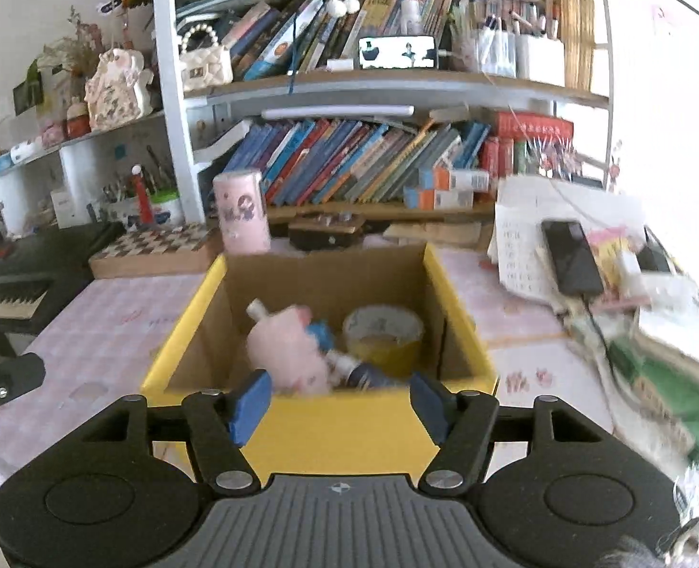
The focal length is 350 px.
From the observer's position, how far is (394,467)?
0.243m

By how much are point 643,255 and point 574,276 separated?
14.8 cm

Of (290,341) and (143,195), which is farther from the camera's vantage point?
(143,195)

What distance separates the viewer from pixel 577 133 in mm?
685

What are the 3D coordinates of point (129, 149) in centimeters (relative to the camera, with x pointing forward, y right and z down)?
(88.9, -66.9, -41.7)

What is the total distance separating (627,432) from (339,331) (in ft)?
1.156

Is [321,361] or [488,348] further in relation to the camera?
[488,348]

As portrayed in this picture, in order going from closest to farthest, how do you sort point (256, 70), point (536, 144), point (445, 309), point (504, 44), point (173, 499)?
point (173, 499)
point (445, 309)
point (504, 44)
point (256, 70)
point (536, 144)

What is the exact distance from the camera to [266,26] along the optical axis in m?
0.570

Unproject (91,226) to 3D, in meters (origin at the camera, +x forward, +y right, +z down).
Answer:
(0.721, -0.644, -0.150)

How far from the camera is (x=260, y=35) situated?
0.579m

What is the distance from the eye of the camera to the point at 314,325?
40.1 cm

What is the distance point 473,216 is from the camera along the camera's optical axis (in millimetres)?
708

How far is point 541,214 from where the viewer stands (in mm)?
545

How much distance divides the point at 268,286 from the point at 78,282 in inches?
19.33

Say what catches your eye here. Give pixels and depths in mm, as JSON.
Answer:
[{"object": "yellow cardboard box", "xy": [313, 432], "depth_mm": 217}, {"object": "black phone", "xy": [571, 264], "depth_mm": 463}, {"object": "white cap", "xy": [342, 363], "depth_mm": 350}, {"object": "pink plush toy", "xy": [290, 352], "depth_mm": 317}]

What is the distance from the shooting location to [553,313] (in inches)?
17.40

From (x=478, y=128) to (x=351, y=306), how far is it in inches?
21.16
